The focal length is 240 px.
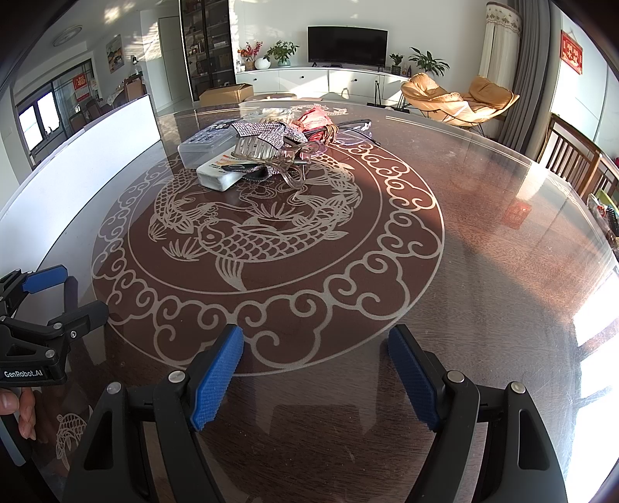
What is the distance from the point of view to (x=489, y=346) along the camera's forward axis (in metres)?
0.113

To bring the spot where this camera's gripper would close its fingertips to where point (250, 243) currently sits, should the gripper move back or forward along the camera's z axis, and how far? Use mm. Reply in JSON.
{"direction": "forward", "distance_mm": 36}

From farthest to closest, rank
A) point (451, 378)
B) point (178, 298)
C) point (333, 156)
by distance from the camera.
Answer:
point (333, 156) > point (178, 298) > point (451, 378)

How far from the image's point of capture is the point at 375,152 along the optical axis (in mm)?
257

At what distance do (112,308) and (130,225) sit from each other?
9.8 centimetres

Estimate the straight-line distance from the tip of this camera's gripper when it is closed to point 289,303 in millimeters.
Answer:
22

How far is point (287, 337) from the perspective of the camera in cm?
12.3

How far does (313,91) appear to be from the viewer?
219.6 cm

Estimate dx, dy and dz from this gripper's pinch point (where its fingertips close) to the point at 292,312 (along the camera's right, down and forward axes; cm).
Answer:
(-1.3, -1.0, 0.4)

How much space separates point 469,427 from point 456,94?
1.742 metres

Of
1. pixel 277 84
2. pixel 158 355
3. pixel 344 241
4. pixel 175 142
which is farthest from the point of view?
pixel 277 84

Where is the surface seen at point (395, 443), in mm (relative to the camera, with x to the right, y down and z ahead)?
(39, 86, 87)

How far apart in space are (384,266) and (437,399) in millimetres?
101

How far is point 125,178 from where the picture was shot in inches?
10.14

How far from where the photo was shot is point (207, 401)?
68 millimetres

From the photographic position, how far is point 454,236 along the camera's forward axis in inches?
6.72

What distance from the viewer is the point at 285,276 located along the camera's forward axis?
14.8cm

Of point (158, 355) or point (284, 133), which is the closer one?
point (158, 355)

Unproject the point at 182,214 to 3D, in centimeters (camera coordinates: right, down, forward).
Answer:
(-11.9, -4.6, 19.0)

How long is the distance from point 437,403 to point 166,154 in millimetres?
416

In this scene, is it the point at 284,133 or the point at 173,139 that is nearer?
the point at 284,133

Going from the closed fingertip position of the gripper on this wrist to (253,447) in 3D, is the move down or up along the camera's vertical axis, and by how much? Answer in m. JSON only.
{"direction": "down", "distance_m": 0.050}

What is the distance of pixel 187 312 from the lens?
13.1 centimetres

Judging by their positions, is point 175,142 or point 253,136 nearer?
point 253,136

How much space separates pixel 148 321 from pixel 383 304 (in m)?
0.151

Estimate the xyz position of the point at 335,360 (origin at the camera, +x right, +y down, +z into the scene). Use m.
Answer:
(0.011, 0.049, 0.116)

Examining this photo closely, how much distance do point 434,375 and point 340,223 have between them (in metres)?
0.130
